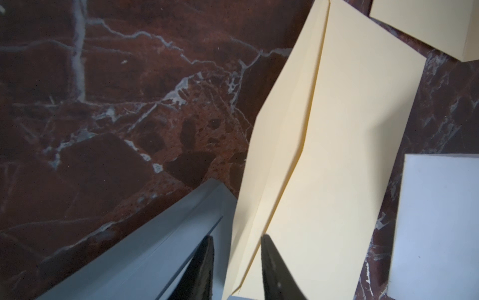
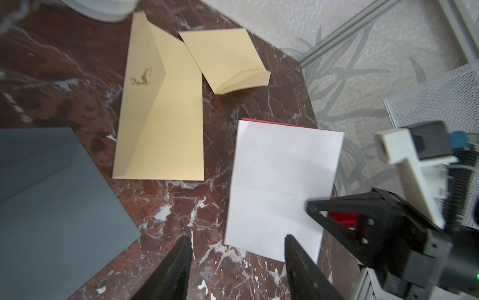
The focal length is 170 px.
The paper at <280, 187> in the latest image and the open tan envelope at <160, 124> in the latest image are 17.7 cm apart.
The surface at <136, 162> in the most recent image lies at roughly 19.6 cm from the camera.
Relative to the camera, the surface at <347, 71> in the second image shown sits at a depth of 58.9 cm.
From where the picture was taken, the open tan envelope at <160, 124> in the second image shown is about 22.7 cm away.
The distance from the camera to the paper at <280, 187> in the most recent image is 21.7 cm.
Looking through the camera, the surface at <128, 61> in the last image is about 21.9 cm away.
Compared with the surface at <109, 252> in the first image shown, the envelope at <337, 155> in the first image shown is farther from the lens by 3.0 cm.
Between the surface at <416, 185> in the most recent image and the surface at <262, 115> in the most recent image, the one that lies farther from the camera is the surface at <262, 115> in the most recent image.
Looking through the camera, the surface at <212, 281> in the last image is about 22.3 cm away.
